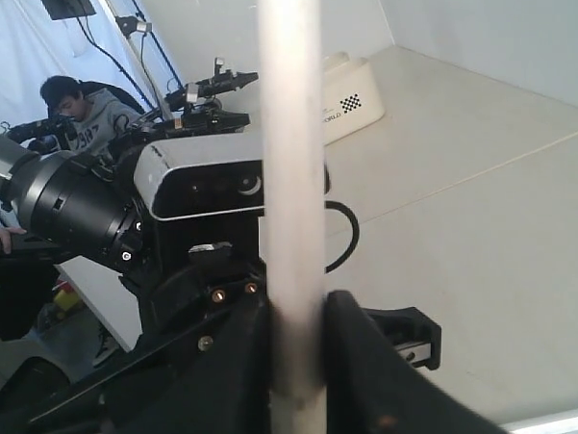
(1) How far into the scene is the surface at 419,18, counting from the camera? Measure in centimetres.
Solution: 136.4 centimetres
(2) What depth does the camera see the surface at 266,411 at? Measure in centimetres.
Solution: 10.6 centimetres
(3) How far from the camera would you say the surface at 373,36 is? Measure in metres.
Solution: 1.772 metres
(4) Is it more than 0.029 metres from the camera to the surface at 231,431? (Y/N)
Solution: Y
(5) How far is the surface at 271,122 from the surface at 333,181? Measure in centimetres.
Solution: 87.5 centimetres
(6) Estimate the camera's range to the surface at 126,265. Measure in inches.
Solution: 10.7 inches
